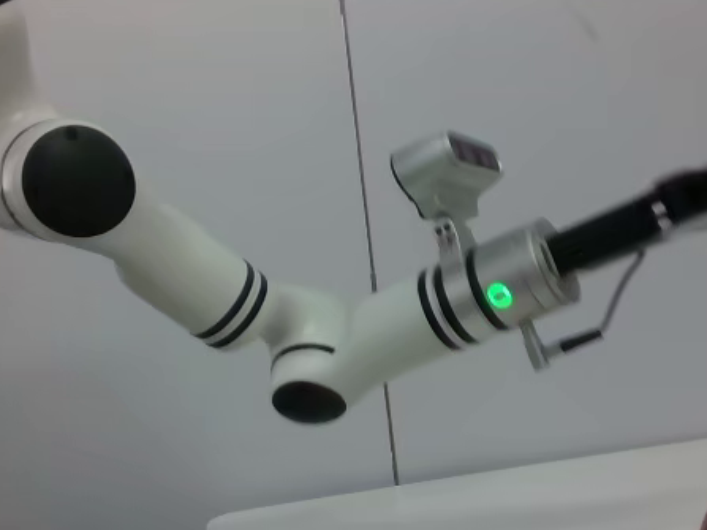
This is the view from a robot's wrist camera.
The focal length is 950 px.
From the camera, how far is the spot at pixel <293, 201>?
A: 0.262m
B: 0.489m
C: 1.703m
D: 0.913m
D
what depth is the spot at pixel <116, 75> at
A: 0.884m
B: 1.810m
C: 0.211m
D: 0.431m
A
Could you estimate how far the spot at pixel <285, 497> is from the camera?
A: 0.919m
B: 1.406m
A
